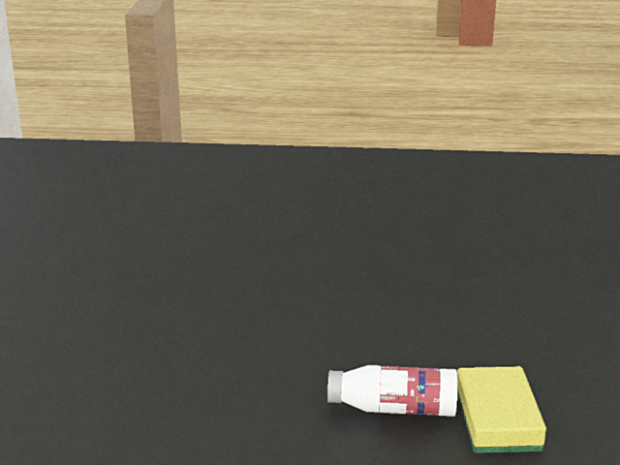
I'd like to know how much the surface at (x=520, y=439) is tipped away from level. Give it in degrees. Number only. 90
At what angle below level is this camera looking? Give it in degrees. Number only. 27
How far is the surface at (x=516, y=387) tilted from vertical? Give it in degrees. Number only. 90
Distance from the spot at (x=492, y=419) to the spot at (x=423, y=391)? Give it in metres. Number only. 0.068
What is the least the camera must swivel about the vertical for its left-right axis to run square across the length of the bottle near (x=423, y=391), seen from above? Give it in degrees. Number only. 85
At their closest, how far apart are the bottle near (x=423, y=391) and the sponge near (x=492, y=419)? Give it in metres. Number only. 0.005
